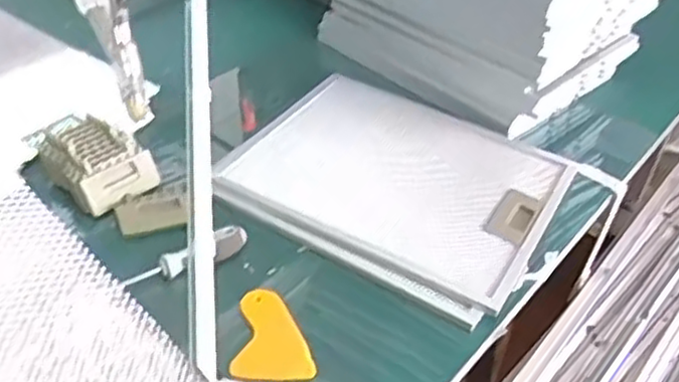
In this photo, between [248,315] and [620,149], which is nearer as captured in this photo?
[248,315]

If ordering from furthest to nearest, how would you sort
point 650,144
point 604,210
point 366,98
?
point 650,144 → point 366,98 → point 604,210

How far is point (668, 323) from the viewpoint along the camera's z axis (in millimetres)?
952

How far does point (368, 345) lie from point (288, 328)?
2.095 ft

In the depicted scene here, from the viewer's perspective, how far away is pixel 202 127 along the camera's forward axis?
48.2cm

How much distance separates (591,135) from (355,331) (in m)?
0.511

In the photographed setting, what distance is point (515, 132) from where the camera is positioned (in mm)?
928

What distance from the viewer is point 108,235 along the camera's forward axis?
746mm

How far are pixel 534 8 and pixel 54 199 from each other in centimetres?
55.4

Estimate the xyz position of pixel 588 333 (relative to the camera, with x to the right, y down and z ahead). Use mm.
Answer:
(310, 177, 932)

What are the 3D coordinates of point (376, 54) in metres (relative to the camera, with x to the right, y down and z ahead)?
(0.051, -0.188, 1.033)

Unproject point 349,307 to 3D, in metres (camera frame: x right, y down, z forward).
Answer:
(0.017, 0.195, 1.252)

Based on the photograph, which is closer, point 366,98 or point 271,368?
point 271,368

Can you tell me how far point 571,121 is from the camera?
1.007 meters

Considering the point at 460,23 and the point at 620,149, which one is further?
the point at 620,149

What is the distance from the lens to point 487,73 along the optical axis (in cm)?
90.5

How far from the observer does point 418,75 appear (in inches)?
39.45

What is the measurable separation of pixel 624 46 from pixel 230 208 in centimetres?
59.4

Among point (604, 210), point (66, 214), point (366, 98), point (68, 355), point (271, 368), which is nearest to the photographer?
point (68, 355)

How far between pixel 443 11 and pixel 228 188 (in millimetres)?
356

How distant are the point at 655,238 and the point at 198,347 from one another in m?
0.823

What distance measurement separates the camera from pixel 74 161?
75.5 centimetres

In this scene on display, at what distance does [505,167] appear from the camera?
928mm
